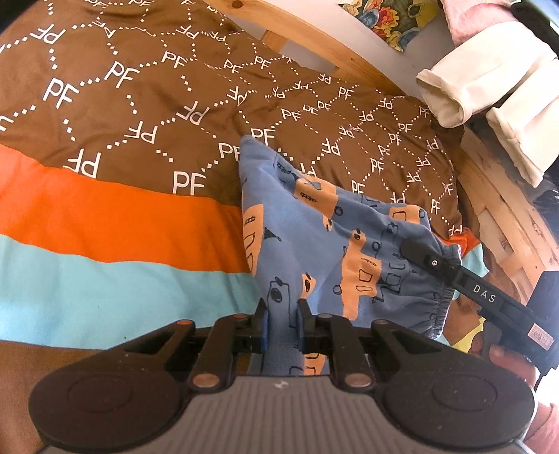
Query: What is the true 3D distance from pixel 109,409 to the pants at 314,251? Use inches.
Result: 6.3 inches
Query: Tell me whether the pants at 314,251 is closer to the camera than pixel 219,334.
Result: No
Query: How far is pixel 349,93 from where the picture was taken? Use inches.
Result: 18.6 inches
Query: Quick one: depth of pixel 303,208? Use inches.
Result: 7.6 inches
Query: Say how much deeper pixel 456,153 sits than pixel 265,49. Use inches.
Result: 5.1 inches
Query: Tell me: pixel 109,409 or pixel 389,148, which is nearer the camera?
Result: Pixel 109,409
